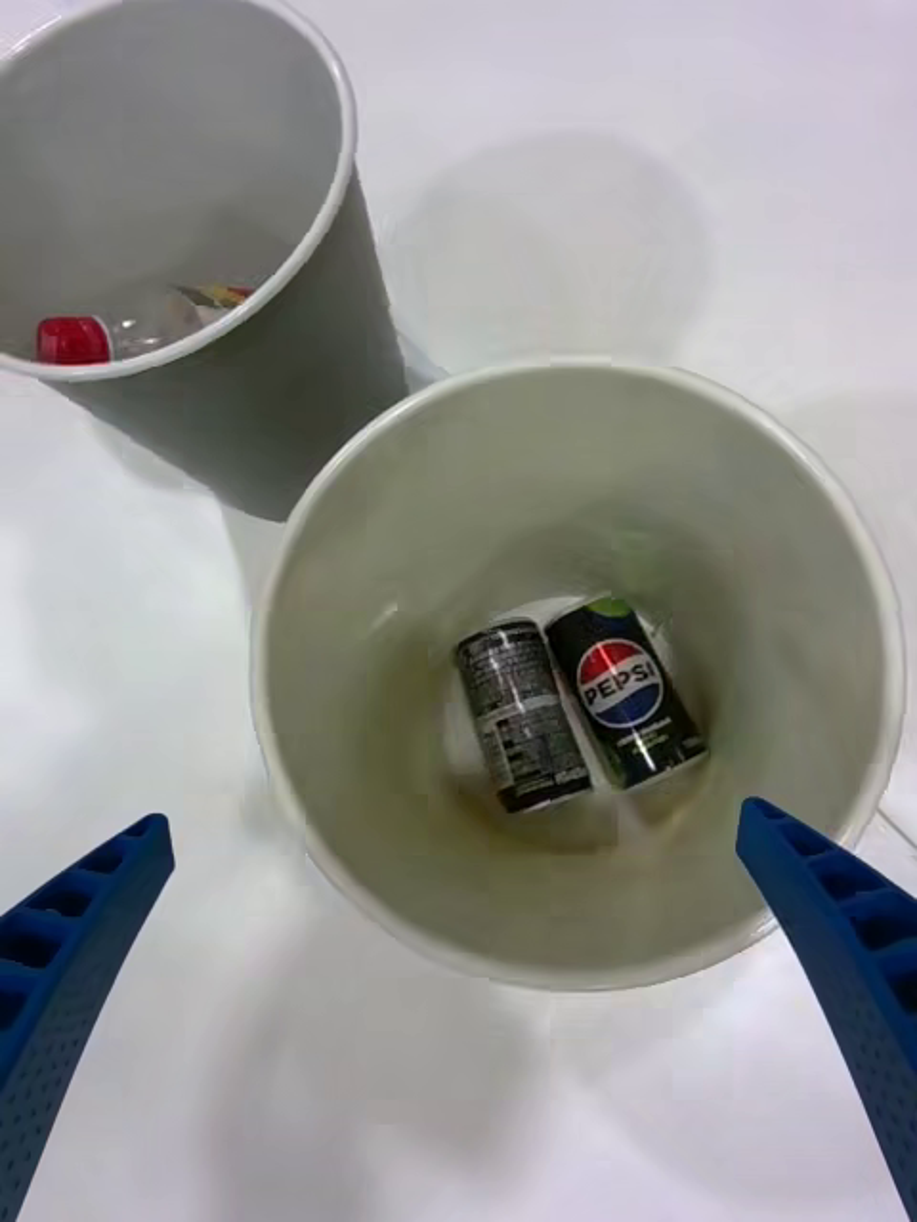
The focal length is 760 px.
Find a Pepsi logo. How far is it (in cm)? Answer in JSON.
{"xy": [616, 684], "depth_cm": 39.9}
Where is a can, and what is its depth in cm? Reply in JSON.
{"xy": [526, 739], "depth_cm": 38.8}
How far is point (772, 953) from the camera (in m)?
0.420
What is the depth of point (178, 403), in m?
0.342
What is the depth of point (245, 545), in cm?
51.8
